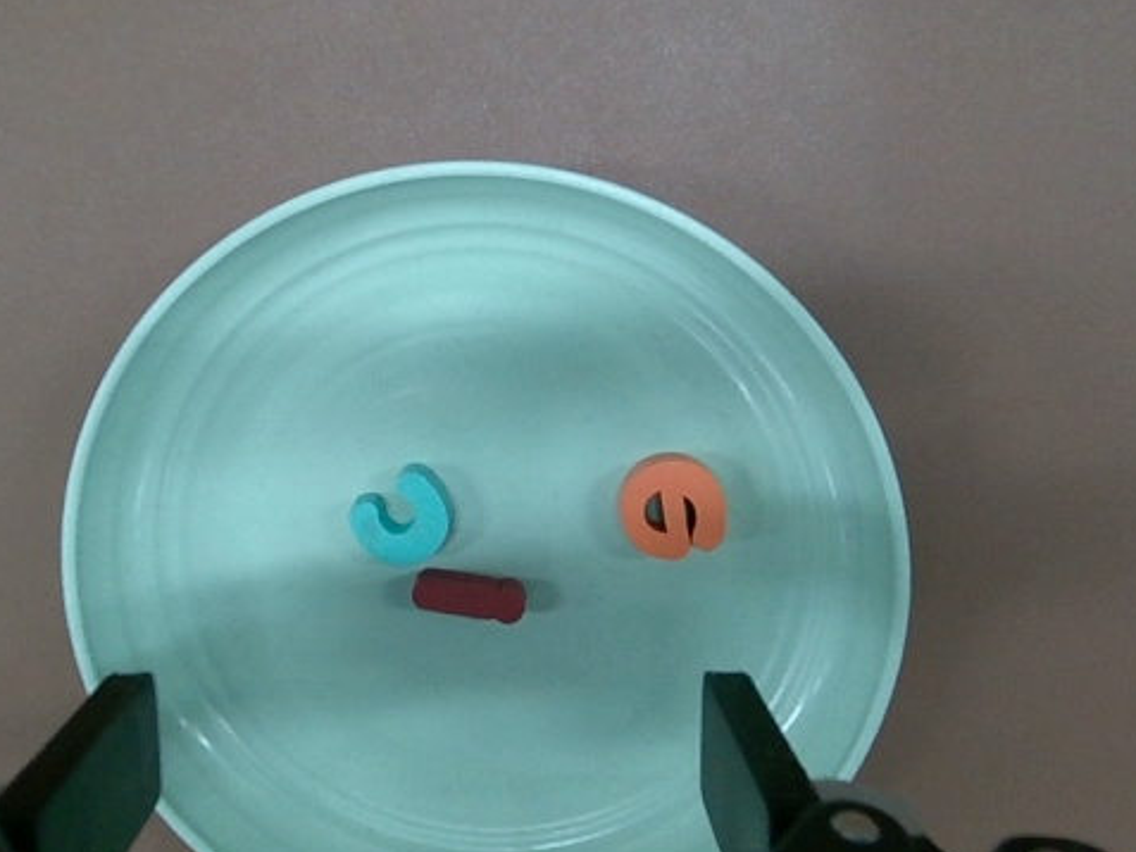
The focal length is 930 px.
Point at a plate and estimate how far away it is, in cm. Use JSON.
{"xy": [508, 327], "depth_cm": 22.7}
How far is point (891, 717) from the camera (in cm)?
23.8
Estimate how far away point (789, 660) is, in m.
0.23
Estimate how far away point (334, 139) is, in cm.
22.9
